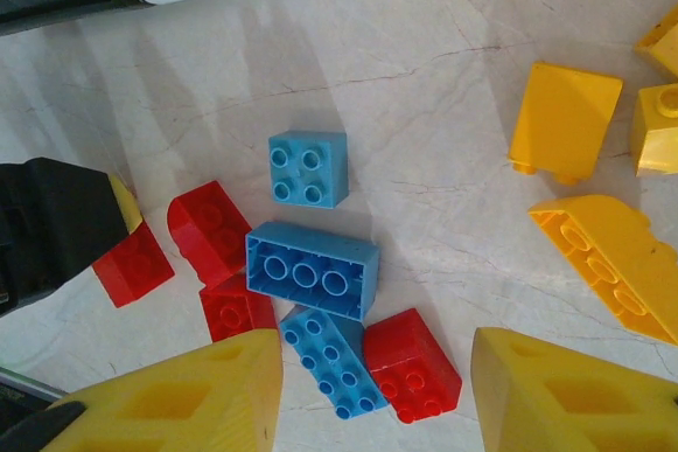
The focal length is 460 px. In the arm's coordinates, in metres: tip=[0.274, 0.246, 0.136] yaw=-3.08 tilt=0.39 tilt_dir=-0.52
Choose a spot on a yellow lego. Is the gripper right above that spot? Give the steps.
Yellow lego: pixel (605, 238)
Where the gripper would land: (464, 192)
Offset right in the picture ≈ 0.053 m
Offset up in the picture ≈ -0.003 m
Picture right, in the arm's axes = (cos(yaw), sin(yaw)) = (cos(-3.08), sin(-3.08)) = (-0.998, -0.062)
Picture up, in the arm's axes = (-sin(yaw), cos(yaw)) = (0.062, -0.998)
Move = offset right × picture right + offset up × picture up = 0.053 × (-0.998, -0.062) + (-0.003) × (0.062, -0.998) = (-0.053, 0.000) m
Goal = tip + move = (0.274, 0.246) + (-0.053, 0.000) = (0.221, 0.246) m
Distance to move = √((-0.053)² + 0.000²) = 0.053 m
Lined up (within 0.02 m)? 0.053 ≥ 0.02, so no
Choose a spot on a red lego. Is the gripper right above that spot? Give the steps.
Red lego: pixel (411, 369)
Where the gripper would land: (464, 192)
Offset right in the picture ≈ -0.020 m
Offset up in the picture ≈ -0.085 m
Picture right, in the arm's axes = (cos(yaw), sin(yaw)) = (cos(-3.08), sin(-3.08)) = (-0.998, -0.062)
Picture up, in the arm's axes = (-sin(yaw), cos(yaw)) = (0.062, -0.998)
Move = offset right × picture right + offset up × picture up = -0.020 × (-0.998, -0.062) + (-0.085) × (0.062, -0.998) = (0.015, 0.086) m
Goal = tip + move = (0.274, 0.246) + (0.015, 0.086) = (0.289, 0.332) m
Distance to move = √(0.015² + 0.086²) = 0.087 m
Lined up (within 0.02 m)? 0.087 ≥ 0.02, so no
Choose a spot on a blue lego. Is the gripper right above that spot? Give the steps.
Blue lego: pixel (307, 159)
Where the gripper would land: (464, 192)
Offset right in the picture ≈ -0.067 m
Offset up in the picture ≈ 0.015 m
Picture right, in the arm's axes = (cos(yaw), sin(yaw)) = (cos(-3.08), sin(-3.08)) = (-0.998, -0.062)
Picture up, in the arm's axes = (-sin(yaw), cos(yaw)) = (0.062, -0.998)
Move = offset right × picture right + offset up × picture up = -0.067 × (-0.998, -0.062) + 0.015 × (0.062, -0.998) = (0.068, -0.011) m
Goal = tip + move = (0.274, 0.246) + (0.068, -0.011) = (0.342, 0.235) m
Distance to move = √(0.068² + (-0.011)²) = 0.069 m
Lined up (within 0.02 m)? 0.069 ≥ 0.02, so no
